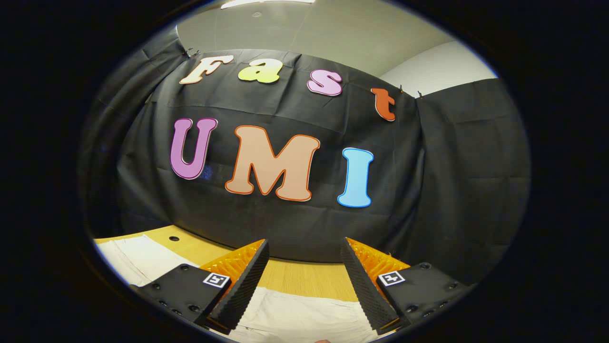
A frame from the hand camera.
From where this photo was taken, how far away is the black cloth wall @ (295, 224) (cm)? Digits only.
59.7
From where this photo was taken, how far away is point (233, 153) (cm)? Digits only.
56.2
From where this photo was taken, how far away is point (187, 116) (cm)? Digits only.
51.0
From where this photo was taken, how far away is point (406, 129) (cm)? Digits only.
83.2
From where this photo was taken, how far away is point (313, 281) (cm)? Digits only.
45.1
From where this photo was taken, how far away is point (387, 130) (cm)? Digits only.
77.1
